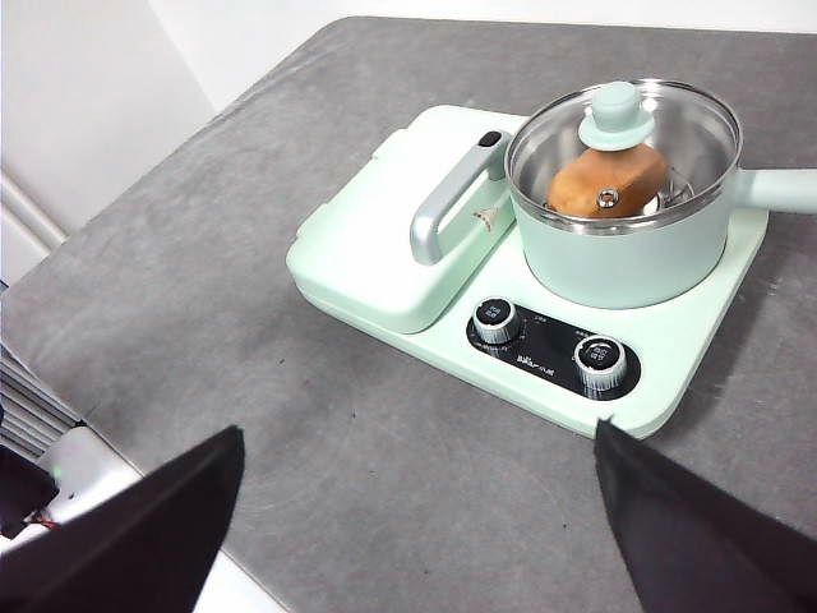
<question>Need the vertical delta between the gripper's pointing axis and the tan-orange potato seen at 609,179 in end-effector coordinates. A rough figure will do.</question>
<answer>up by 8mm</answer>
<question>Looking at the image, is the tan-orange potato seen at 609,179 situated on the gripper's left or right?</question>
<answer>right</answer>
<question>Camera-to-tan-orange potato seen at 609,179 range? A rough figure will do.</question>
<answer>about 399mm</answer>
